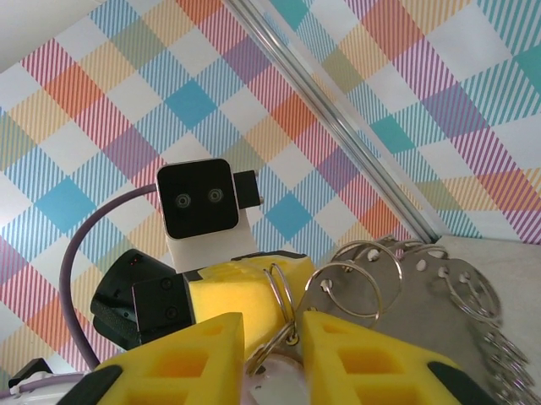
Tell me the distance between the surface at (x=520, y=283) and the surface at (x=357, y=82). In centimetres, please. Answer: Straight-line distance, the surface at (x=520, y=283) to the surface at (x=357, y=82): 47.6 cm.
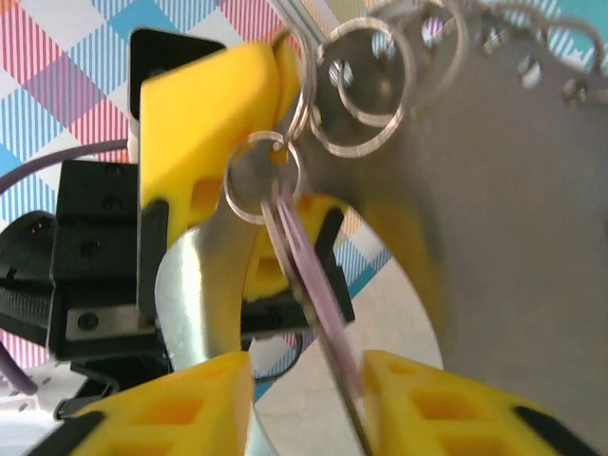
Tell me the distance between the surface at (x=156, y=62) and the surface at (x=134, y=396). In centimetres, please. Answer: Straight-line distance, the surface at (x=156, y=62) to the surface at (x=134, y=396): 13.2 cm.
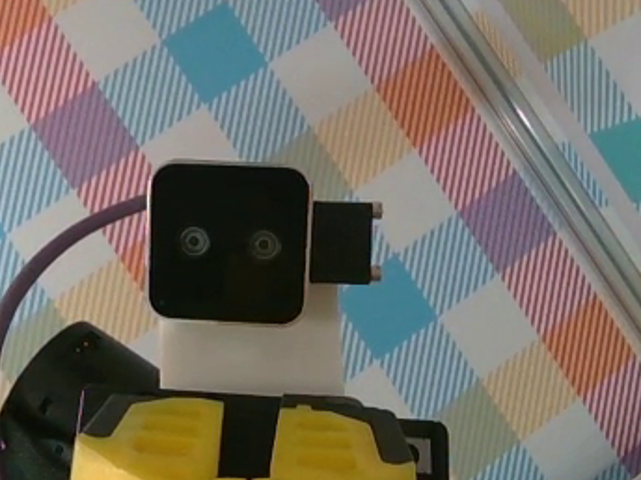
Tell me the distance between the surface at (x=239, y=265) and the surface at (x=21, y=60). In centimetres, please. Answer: Straight-line distance, the surface at (x=239, y=265) to the surface at (x=21, y=60): 70.2 cm.
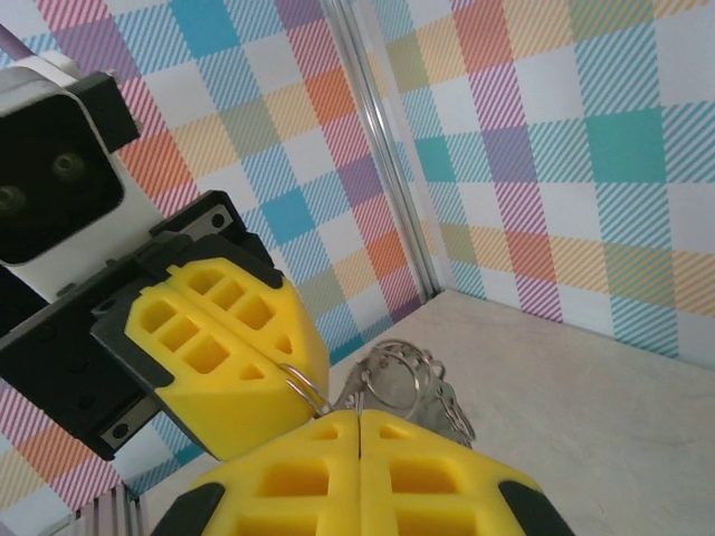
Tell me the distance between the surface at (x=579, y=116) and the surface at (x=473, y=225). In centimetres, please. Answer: Straight-line distance, the surface at (x=579, y=116) to the surface at (x=473, y=225): 29.7 cm.
